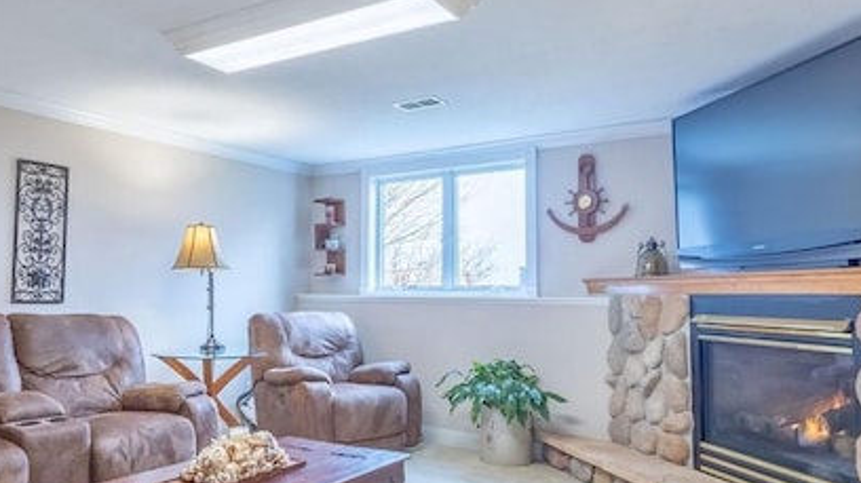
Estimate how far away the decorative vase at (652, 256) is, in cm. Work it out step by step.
Endpoints: (651, 236), (651, 277)
Physical size ≈ 24.3 cm
Size in pixels = 277 - 236 = 41 px
Focal length ≈ 670 px
Depth = focal length * physical size / size in pixels = 670 * 24.3 / 41 = 397.1 cm
